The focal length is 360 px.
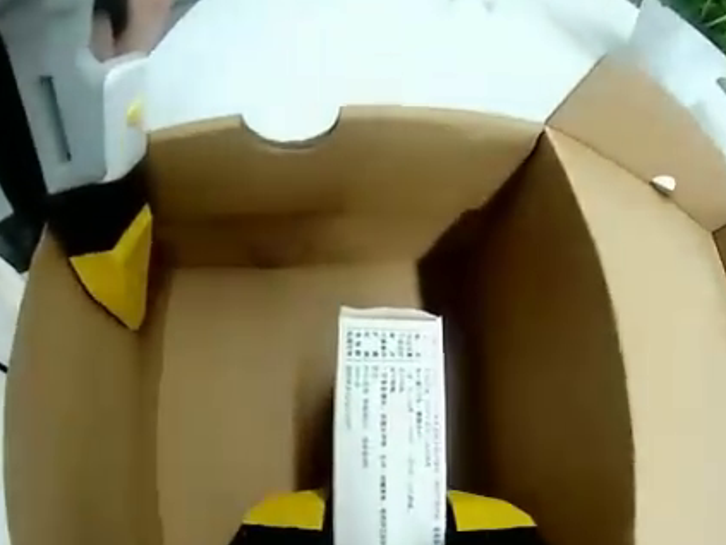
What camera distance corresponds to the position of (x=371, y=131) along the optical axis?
101mm

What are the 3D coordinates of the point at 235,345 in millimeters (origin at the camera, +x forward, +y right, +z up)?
(155, -58, -32)

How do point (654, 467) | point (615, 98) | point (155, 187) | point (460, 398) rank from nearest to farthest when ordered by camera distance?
1. point (654, 467)
2. point (615, 98)
3. point (155, 187)
4. point (460, 398)

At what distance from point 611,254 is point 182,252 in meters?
0.166

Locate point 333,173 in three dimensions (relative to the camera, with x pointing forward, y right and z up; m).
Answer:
(0.115, -0.010, 0.033)

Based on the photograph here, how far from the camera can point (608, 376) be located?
0.069 m

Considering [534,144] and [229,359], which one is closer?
[534,144]

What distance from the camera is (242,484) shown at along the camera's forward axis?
12.7cm

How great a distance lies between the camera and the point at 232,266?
0.555 feet

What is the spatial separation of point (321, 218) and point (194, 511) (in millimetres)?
137

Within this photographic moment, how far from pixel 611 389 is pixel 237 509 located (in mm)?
145

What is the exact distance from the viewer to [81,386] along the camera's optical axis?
0.090m

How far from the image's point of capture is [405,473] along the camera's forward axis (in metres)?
0.079

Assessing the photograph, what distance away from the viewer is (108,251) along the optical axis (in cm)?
8.8

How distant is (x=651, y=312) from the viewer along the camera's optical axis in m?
0.077

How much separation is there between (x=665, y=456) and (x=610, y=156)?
0.333ft

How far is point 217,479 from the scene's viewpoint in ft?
0.418

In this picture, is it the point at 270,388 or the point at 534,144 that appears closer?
the point at 534,144

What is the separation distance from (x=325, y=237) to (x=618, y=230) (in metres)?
0.110

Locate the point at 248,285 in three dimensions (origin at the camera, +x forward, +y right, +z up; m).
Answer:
(0.168, -0.055, -0.005)

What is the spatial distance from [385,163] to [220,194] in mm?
57

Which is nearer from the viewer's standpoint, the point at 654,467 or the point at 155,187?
the point at 654,467

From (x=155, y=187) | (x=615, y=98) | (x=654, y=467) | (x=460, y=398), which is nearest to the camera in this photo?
(x=654, y=467)
